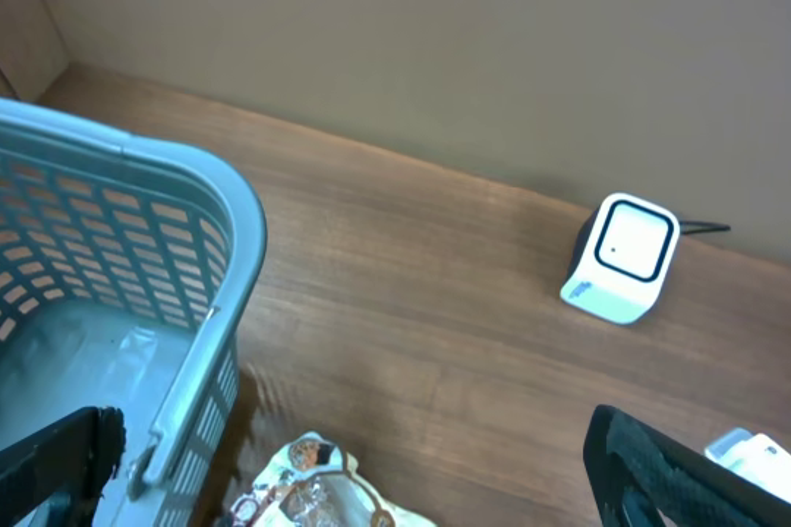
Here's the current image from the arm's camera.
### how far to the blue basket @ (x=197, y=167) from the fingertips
about 22.3 cm

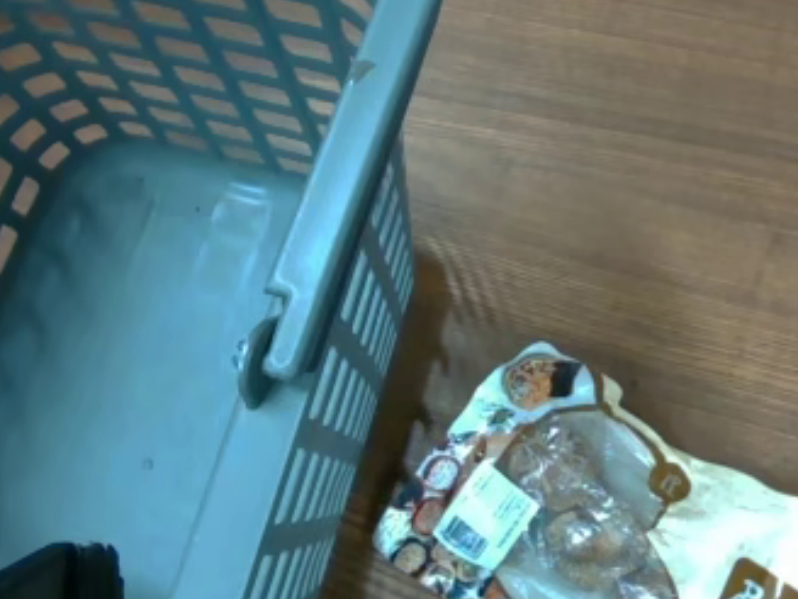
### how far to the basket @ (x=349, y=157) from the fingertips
about 12.4 cm

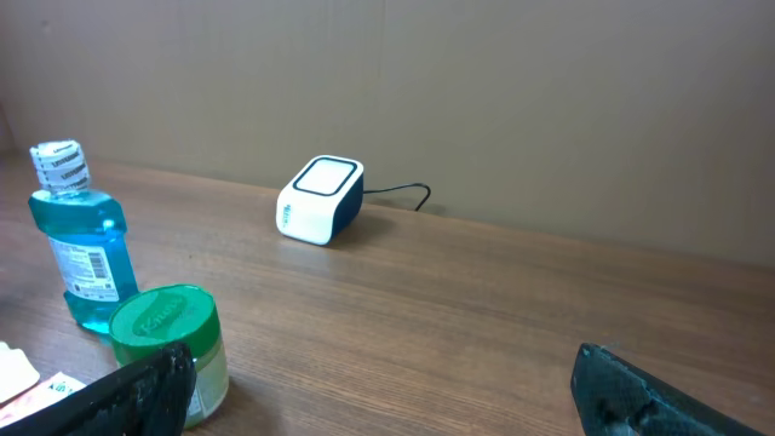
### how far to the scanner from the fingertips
about 43.9 cm

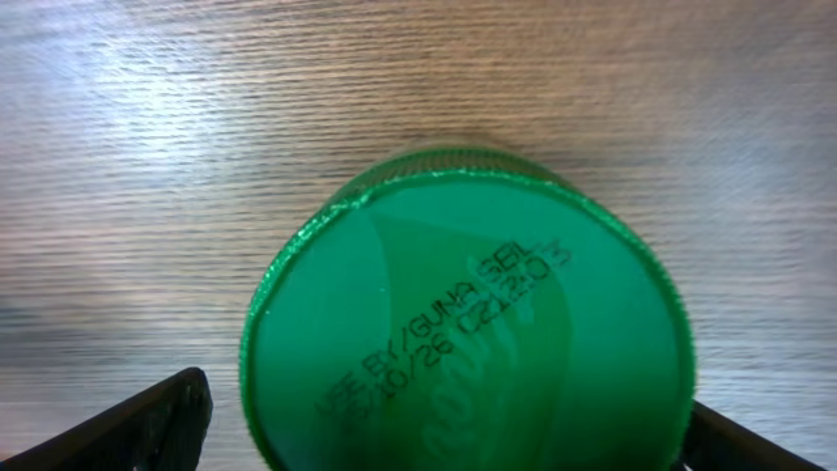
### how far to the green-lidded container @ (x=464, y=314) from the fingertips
about 4.0 cm

